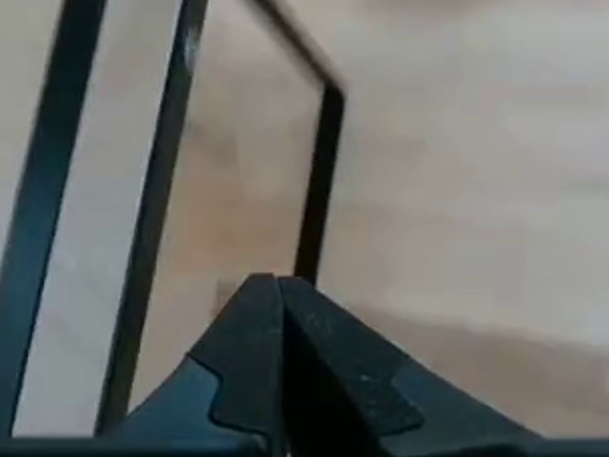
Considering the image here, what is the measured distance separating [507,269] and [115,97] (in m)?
0.18

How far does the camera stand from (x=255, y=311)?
0.09 m

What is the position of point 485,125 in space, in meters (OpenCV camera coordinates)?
(0.075, -0.044, 0.285)

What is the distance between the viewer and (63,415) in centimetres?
15.2

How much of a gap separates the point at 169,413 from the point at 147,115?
11.0 centimetres

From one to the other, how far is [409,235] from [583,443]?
25.1 cm

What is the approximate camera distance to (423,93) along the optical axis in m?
0.29

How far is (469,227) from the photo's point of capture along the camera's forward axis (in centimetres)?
28.1

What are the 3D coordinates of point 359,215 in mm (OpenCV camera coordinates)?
(23, -6, 294)

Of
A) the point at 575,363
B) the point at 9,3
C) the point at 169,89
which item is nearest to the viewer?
the point at 169,89

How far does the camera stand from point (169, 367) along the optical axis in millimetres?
308

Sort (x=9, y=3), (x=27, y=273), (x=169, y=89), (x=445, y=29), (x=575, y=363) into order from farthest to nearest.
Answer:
(x=445, y=29), (x=575, y=363), (x=9, y=3), (x=169, y=89), (x=27, y=273)

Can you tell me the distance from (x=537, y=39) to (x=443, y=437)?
259 millimetres

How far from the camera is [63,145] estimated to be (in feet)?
0.41

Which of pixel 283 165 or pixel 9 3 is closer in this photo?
pixel 9 3

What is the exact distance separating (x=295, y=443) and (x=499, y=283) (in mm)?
202

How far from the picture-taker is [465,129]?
11.28 inches

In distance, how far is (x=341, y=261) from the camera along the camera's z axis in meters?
0.29

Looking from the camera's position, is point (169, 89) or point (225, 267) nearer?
point (169, 89)

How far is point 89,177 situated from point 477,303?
0.575 feet

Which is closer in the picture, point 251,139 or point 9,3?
point 9,3

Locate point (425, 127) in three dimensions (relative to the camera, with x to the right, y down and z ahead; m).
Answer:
(0.052, -0.045, 0.291)

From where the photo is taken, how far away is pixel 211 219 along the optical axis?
31.2 centimetres
